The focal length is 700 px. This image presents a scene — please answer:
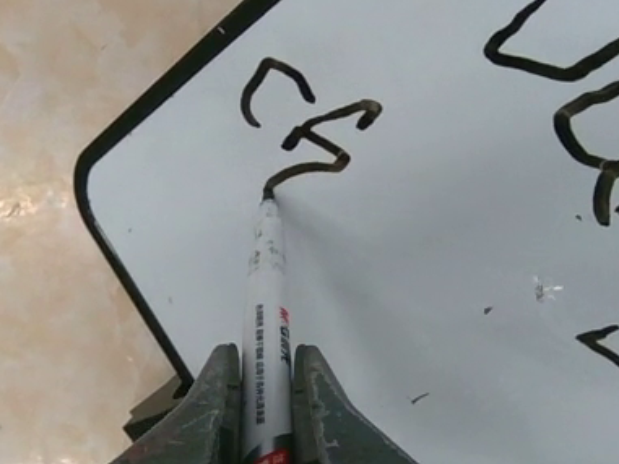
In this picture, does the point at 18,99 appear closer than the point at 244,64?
No

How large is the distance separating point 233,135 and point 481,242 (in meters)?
0.071

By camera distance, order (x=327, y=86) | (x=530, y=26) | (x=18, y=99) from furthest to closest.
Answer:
1. (x=18, y=99)
2. (x=327, y=86)
3. (x=530, y=26)

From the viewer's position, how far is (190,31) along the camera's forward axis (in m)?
0.261

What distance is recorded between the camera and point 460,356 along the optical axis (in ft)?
0.567

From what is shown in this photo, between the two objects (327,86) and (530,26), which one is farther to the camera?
(327,86)

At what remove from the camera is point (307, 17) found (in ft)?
0.530

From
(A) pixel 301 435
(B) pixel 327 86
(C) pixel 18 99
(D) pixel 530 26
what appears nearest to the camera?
(A) pixel 301 435

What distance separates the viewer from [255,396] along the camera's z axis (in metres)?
0.109

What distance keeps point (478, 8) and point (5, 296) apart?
0.632ft

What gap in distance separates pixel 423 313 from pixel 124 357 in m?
0.130

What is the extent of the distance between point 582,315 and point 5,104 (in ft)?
0.671

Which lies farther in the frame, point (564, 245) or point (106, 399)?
point (106, 399)

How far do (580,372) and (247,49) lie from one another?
0.357 feet

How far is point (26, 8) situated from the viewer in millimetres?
251

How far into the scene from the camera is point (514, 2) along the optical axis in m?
0.136

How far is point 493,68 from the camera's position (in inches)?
5.62

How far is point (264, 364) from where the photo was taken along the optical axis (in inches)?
4.74

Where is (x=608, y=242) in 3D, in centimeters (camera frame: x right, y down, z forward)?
(6.0, 0.2, 14.3)

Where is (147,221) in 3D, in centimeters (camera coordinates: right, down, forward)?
(-5.1, -0.3, 21.9)

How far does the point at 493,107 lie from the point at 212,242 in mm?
95

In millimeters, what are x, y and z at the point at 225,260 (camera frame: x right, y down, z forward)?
(-25, 9, 207)

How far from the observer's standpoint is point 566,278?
15.0 centimetres
